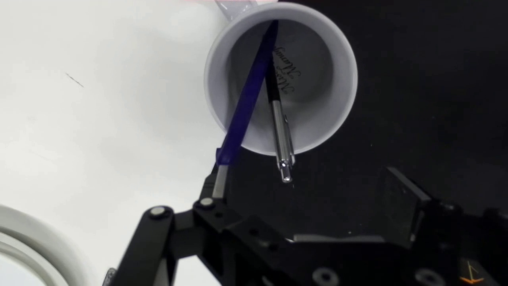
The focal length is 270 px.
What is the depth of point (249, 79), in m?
0.185
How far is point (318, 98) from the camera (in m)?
0.215
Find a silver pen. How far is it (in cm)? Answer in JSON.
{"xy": [281, 126], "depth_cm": 17.3}
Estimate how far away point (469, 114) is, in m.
0.249
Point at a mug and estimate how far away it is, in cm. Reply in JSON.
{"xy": [314, 62], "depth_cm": 23.7}
